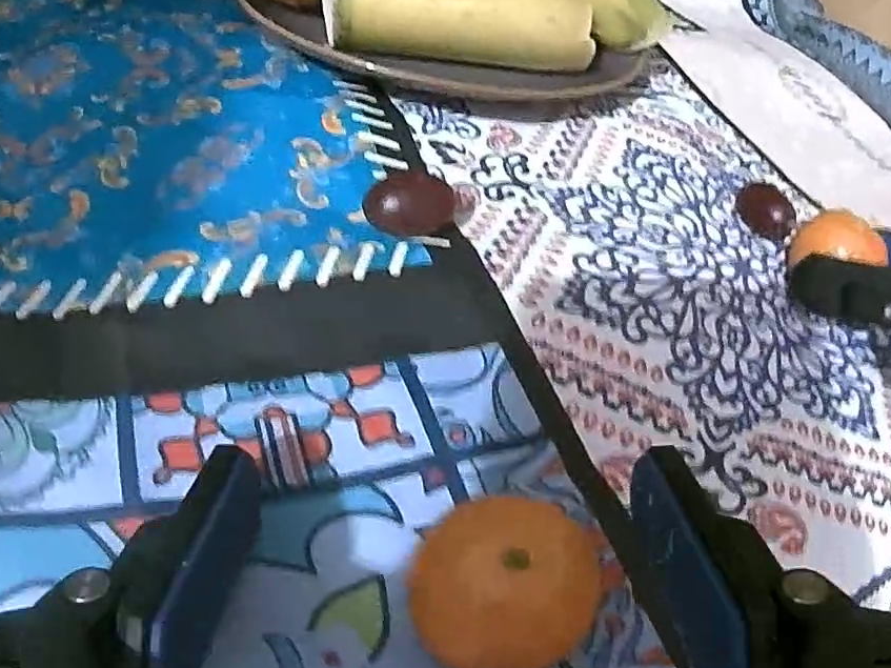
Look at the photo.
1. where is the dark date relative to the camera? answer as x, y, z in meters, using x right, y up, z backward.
(-0.011, 0.025, -0.181)
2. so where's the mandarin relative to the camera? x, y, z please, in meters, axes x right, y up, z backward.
(0.009, -0.045, -0.093)
